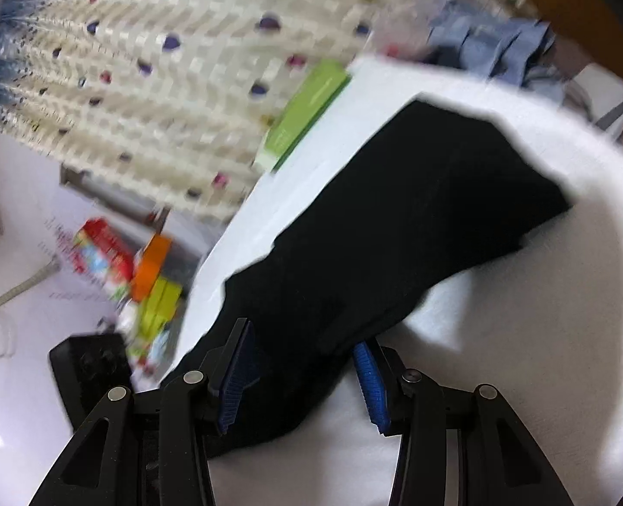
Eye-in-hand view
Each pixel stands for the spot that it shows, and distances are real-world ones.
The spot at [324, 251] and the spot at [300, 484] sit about 16.2 centimeters from each other.
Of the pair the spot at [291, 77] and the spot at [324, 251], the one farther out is the spot at [291, 77].
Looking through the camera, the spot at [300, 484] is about 11.6 centimeters away.
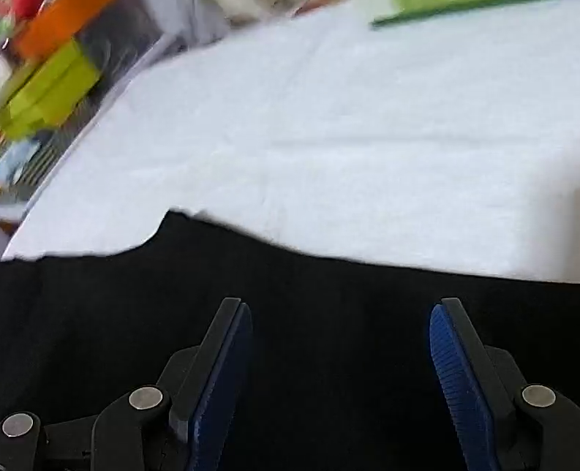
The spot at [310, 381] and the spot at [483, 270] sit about 8.6 centimeters from each other.
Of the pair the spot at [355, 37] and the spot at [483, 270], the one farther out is the spot at [355, 37].
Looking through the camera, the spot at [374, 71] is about 31.4 centimeters away.
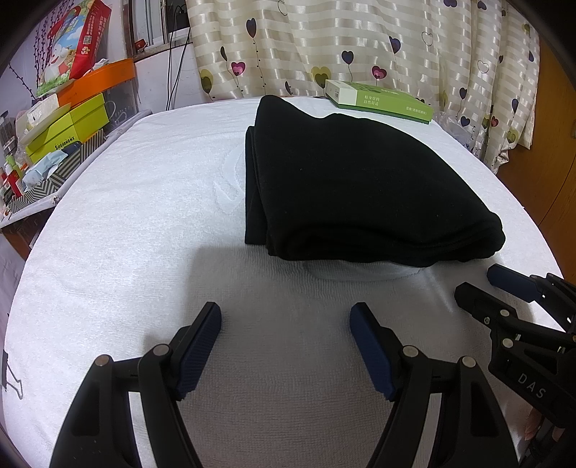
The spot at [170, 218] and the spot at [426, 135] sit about 44.1 centimeters from each other.
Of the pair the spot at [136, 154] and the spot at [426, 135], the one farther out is the spot at [426, 135].
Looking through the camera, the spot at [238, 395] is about 9.4 centimeters away.
